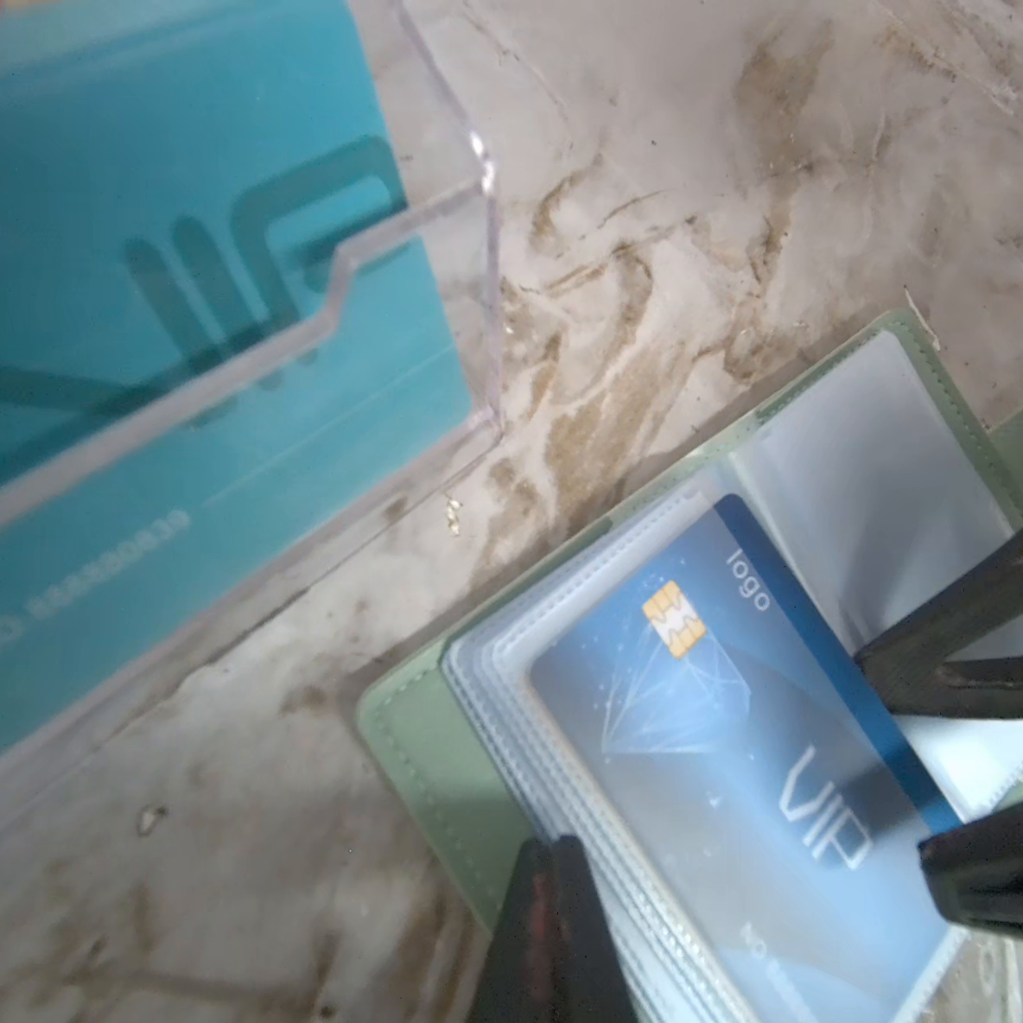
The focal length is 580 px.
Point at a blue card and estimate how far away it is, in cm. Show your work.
Position in the image: (759, 772)
Edge pixels: (627, 580), (911, 994)
Apparent span = √((911 - 627)² + (994 - 580)²) = 502 px
True span ≈ 8.4 cm
Depth = focal length · true span / apparent span = 580 · 8.4 / 502 = 9.7 cm
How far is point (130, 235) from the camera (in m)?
0.06
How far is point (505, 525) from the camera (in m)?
0.11
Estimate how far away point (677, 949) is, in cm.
9.5
